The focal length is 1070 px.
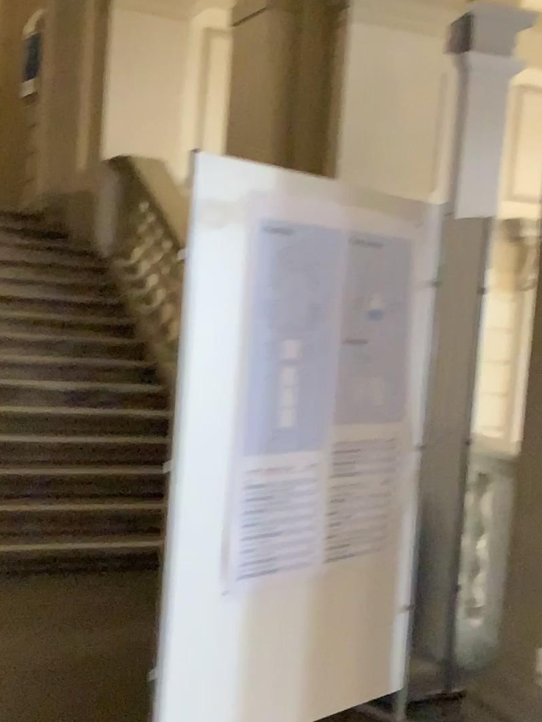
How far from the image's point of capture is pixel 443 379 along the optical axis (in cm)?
419

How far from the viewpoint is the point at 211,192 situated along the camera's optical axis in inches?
120

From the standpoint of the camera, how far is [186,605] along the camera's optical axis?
3.12 metres

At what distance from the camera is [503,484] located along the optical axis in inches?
173

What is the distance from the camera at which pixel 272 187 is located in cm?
325

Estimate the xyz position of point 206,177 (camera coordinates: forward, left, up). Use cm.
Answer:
(306, 18, 52)

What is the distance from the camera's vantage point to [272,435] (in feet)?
10.9

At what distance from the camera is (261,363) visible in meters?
3.26

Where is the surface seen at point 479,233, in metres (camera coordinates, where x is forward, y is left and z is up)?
(4.24, -0.82, 0.51)

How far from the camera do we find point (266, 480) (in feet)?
10.9

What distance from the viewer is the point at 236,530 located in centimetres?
323

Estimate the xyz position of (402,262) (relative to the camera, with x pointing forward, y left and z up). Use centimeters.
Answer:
(375, -46, 34)
